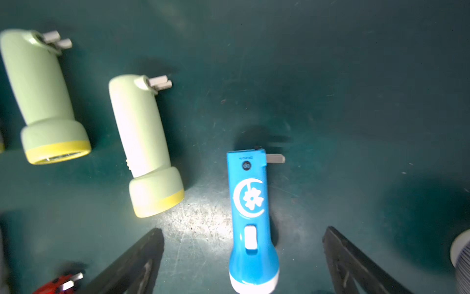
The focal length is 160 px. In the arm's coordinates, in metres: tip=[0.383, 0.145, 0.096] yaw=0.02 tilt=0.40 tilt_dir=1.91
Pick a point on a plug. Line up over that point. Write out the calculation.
Plug: at (276, 159)
Spot straight below the gripper: (246, 203)
Offset right in the picture ≈ 0.027 m
Offset up in the picture ≈ 0.030 m
Picture right, in the arm's axes = (cos(yaw), sin(yaw)) = (cos(0.02), sin(0.02)) = (1.000, 0.020)
Picture up, in the arm's axes = (-sin(yaw), cos(yaw)) = (-0.020, 1.000)
Move = offset right × picture right + offset up × picture up = 0.027 × (1.000, 0.020) + 0.030 × (-0.020, 1.000) = (0.026, 0.031) m
Target = tip + move = (0.383, 0.145) + (0.026, 0.031) = (0.409, 0.176) m
Length of the move = √(0.026² + 0.031²) = 0.040 m
Lined up before moving (within 0.02 m)? 0.040 ≥ 0.02, so no
